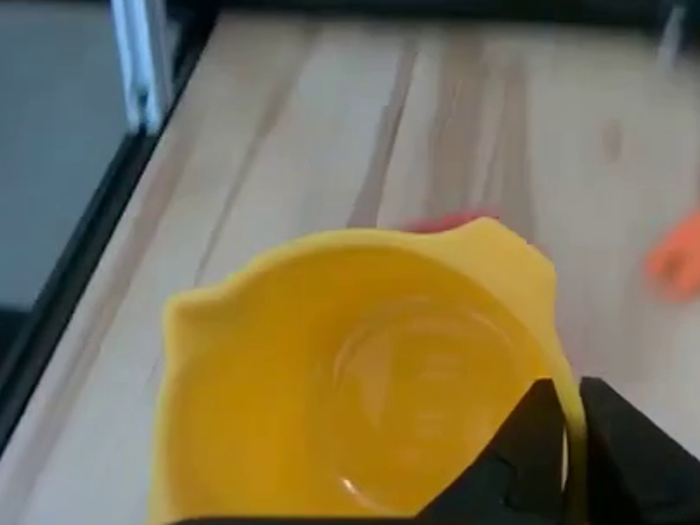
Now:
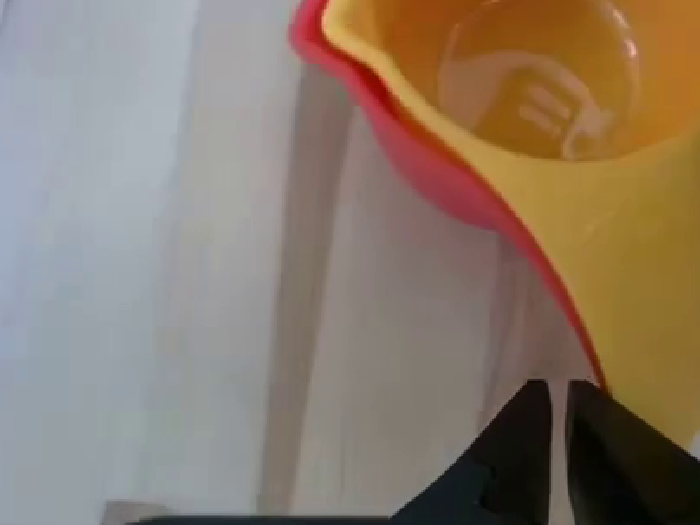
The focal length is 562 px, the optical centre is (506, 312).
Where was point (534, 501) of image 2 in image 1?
on the gripper
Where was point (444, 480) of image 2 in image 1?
on the gripper
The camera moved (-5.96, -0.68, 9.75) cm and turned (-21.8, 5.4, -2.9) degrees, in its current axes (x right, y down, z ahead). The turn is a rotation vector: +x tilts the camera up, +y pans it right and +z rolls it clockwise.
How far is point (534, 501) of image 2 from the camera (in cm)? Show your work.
In image 1: it moves with the camera, so can't triangulate
Estimated depth ≈ 6.2 cm
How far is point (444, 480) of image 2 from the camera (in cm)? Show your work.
In image 1: it moves with the camera, so can't triangulate
Estimated depth ≈ 6.6 cm
